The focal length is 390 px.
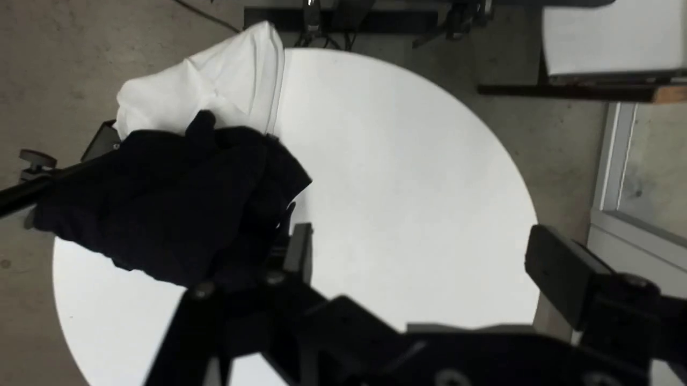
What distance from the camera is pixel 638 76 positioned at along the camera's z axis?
38.79 inches

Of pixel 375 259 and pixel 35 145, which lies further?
pixel 35 145

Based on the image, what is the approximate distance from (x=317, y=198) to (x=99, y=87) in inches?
45.45

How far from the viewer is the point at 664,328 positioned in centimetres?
11.2

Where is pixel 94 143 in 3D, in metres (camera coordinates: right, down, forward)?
(-0.415, -0.084, 0.652)

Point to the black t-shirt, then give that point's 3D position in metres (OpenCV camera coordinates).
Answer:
(177, 198), at (-0.190, 0.004, 0.447)

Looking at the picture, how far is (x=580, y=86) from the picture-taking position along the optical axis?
1001 mm

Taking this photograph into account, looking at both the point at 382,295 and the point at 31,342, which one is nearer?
the point at 382,295

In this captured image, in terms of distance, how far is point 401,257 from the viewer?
0.689m

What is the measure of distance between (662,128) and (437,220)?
3.993ft

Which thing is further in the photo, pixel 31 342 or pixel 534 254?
pixel 31 342

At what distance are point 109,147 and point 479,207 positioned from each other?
2.032ft

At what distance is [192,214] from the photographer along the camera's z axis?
43.6 centimetres

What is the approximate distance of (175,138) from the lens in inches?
21.98

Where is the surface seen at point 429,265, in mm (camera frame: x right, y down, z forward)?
(148, 126, 694)

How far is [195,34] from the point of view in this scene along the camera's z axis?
1.361m

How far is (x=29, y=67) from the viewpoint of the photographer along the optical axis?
1353 millimetres

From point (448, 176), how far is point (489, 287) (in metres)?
0.218

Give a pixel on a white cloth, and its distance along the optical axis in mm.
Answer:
[194,90], 607 mm
